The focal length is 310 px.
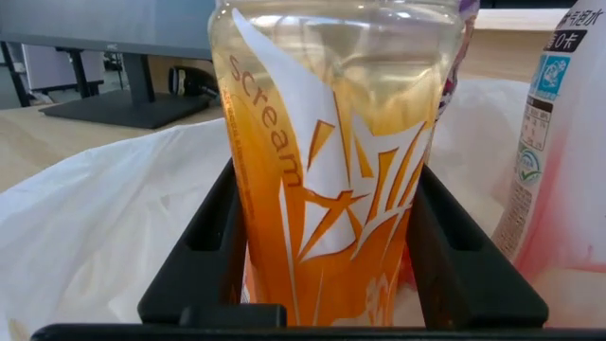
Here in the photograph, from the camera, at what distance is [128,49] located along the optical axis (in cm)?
50.5

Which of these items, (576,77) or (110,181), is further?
(110,181)

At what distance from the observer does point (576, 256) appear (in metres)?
0.103

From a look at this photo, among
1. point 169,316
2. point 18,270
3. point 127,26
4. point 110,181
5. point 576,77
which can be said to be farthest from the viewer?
point 127,26

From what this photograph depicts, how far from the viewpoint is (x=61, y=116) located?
54.2 cm

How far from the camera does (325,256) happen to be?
0.085 m

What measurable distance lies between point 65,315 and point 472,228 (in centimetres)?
15.6

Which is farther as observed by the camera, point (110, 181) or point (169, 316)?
point (110, 181)

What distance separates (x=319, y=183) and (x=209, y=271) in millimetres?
34

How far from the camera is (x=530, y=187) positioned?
10.9 cm

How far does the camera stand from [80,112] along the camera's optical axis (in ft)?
1.801

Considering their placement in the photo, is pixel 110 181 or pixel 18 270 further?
pixel 110 181

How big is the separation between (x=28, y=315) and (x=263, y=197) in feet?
0.360

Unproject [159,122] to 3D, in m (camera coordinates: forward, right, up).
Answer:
(0.492, -0.223, 0.074)

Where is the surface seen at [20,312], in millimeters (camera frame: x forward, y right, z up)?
(116, -105, -54)

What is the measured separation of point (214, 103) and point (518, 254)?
57.7cm

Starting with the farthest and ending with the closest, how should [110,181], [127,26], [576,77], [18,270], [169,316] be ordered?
1. [127,26]
2. [110,181]
3. [18,270]
4. [576,77]
5. [169,316]

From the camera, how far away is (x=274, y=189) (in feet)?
0.269

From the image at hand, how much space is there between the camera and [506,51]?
0.368 metres

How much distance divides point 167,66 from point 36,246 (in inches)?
23.65

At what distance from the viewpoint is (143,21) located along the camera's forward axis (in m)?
0.491

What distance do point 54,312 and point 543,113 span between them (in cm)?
19.5

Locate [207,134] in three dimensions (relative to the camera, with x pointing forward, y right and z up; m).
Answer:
(0.192, -0.057, 0.022)
